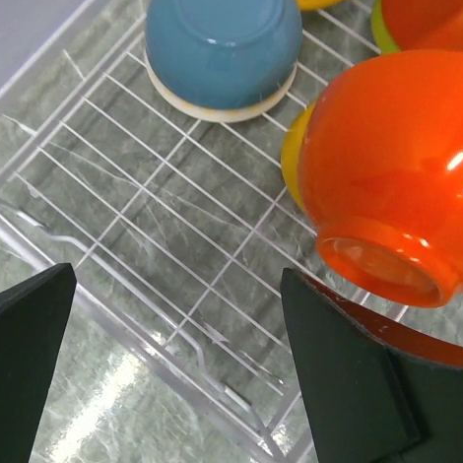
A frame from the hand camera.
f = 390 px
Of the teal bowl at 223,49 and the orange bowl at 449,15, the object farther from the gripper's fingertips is the orange bowl.
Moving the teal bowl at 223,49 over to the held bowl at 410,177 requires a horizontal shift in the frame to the right.
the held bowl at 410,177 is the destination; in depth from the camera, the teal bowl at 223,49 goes closer
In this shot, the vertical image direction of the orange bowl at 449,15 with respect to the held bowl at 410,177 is up.
